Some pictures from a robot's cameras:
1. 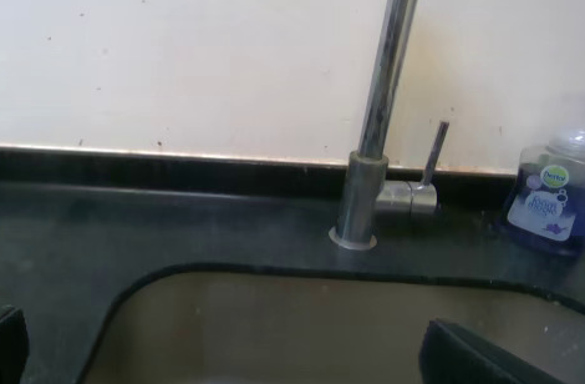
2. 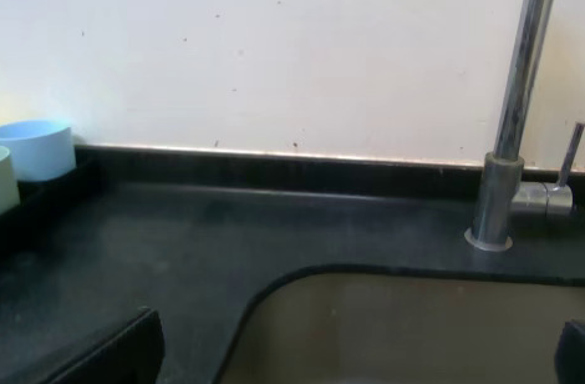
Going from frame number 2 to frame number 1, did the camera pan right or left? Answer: right
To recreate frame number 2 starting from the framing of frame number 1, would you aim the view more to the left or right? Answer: left
